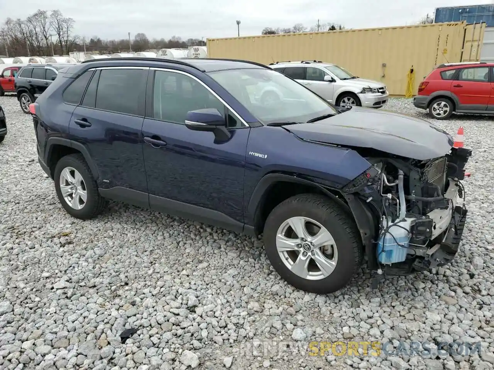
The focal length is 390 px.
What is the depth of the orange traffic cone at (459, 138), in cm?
349.4
